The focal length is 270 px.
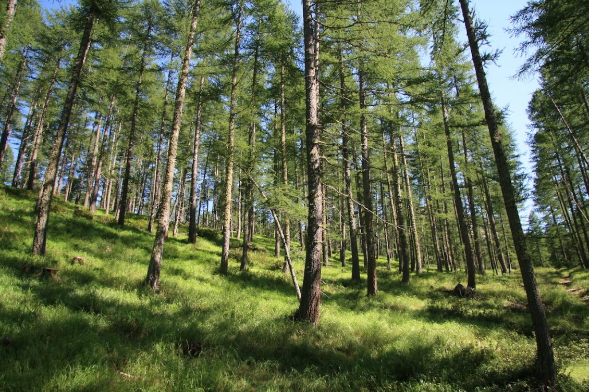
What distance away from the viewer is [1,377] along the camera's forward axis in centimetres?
299

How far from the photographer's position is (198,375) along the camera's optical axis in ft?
12.9

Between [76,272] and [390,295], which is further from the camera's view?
[390,295]

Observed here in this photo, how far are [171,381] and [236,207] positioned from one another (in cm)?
3565

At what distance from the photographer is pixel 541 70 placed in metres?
8.91

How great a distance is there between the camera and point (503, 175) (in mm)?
6285

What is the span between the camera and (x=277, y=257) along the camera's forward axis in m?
20.6

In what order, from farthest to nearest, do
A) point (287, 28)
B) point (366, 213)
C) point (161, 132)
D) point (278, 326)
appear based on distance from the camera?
point (161, 132) → point (287, 28) → point (366, 213) → point (278, 326)

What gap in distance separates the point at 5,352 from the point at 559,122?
111 feet

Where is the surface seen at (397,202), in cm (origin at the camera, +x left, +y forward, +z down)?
(-662, 1703, 43)

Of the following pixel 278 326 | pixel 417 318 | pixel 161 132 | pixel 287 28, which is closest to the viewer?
pixel 278 326

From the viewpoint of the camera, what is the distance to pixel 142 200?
39.9 meters

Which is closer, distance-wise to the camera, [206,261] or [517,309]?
[517,309]

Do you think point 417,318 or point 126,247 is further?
point 126,247

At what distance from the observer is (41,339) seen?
13.3ft

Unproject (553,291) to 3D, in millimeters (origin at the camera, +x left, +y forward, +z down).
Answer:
(-13819, 14195, 5111)

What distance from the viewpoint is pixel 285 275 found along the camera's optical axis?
1492 centimetres

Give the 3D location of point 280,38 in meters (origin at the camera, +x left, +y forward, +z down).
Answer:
(0.73, 14.09, -8.32)

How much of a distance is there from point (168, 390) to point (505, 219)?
52.5 meters

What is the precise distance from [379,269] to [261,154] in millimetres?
14931

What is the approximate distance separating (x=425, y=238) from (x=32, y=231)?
43.1m

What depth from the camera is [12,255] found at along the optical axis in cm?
870

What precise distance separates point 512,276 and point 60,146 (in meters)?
32.3
